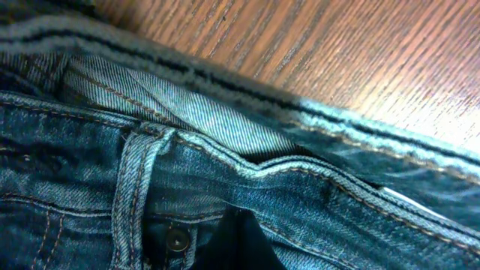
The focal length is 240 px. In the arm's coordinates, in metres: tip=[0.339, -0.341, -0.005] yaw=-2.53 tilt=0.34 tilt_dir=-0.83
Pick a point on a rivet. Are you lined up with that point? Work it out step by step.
Rivet: pixel (178, 240)
Spot straight below the gripper: (237, 218)
Gap right in the image ≈ -0.025 m
Gap up in the image ≈ -0.011 m
Image right, in the arm's axes = (cos(yaw), sin(yaw)) = (cos(-2.53), sin(-2.53)) = (-0.819, -0.574)
Image up, in the arm's axes = (-sin(yaw), cos(yaw)) = (0.574, -0.819)
Move = gap right × image right + gap up × image up = -0.025 × (-0.819, -0.574) + (-0.011) × (0.574, -0.819) = (0.014, 0.023) m
Goal = tip + move = (0.339, -0.341) + (0.014, 0.023) = (0.353, -0.318) m
Distance to move = √(0.014² + 0.023²) = 0.027 m
Lined up (within 0.02 m)? 0.027 ≥ 0.02, so no
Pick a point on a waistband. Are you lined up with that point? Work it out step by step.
Waistband: pixel (247, 169)
Spot straight below the gripper: (237, 218)
Gap right in the image ≈ 0.004 m
Gap up in the image ≈ 0.022 m
Image right, in the arm's axes = (cos(yaw), sin(yaw)) = (cos(-2.53), sin(-2.53)) = (-0.819, -0.574)
Image up, in the arm's axes = (-sin(yaw), cos(yaw)) = (0.574, -0.819)
Move = gap right × image right + gap up × image up = 0.004 × (-0.819, -0.574) + 0.022 × (0.574, -0.819) = (0.009, -0.020) m
Goal = tip + move = (0.339, -0.341) + (0.009, -0.020) = (0.348, -0.361) m
Distance to move = √(0.009² + (-0.020)²) = 0.022 m
Lined up (within 0.02 m)? 0.022 ≥ 0.02, so no
